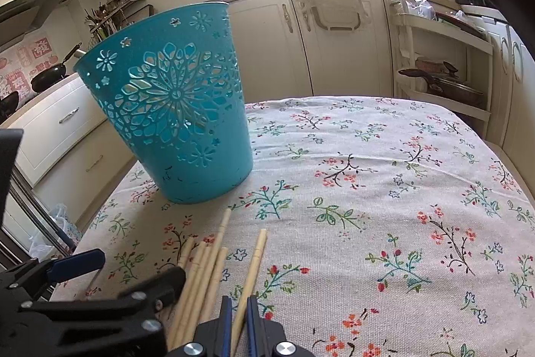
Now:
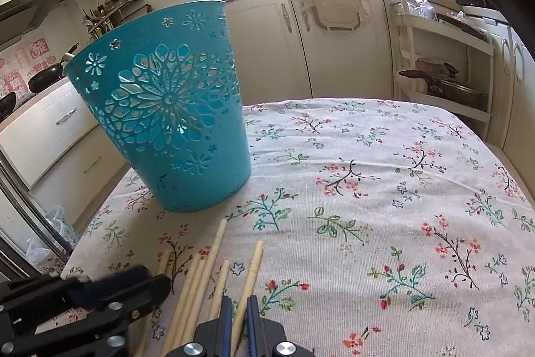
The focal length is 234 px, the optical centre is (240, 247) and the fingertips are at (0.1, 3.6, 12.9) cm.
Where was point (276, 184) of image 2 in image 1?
[277, 177]
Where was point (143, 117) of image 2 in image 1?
[150, 111]
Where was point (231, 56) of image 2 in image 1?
[233, 55]
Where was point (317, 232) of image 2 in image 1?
[316, 221]
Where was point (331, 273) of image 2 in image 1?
[329, 258]
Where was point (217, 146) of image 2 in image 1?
[221, 139]
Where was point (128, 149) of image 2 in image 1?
[136, 142]
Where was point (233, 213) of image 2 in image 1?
[235, 203]
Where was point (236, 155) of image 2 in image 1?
[238, 149]
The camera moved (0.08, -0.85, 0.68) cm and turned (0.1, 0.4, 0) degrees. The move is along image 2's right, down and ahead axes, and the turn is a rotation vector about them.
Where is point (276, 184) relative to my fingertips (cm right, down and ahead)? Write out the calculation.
Match in image 1: (277, 177)
Lens distortion: small
Without the rotation = (277, 177) rotated by (-0.1, -0.4, 0) degrees = (275, 178)
Disparity in y = 178 − 184 = -6 px, too small to triangulate
Estimated depth ≈ 19.2 cm
Right of the camera ≈ 3.1 cm
Down from the camera ≈ -5.3 cm
Offset = (right, down, depth) − fingertips = (3.1, -5.3, 19.2) − (0.1, 3.6, 12.9) = (3.0, -8.9, 6.3) cm
Between the fingers? no
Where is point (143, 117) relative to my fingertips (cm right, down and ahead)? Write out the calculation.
Match in image 1: (150, 111)
Lens distortion: too large to triangulate
Estimated depth ≈ 12.2 cm
Right of the camera ≈ -6.1 cm
Down from the camera ≈ -8.2 cm
Offset = (right, down, depth) − fingertips = (-6.1, -8.2, 12.2) − (0.1, 3.6, 12.9) = (-6.2, -11.8, -0.7) cm
Between the fingers? no
